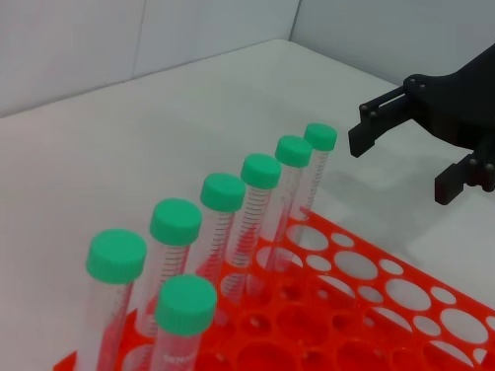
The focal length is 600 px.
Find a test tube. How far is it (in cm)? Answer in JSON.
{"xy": [187, 302], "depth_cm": 20.4}
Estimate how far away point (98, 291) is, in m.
0.22
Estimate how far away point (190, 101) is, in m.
0.64
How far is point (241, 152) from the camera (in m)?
0.56
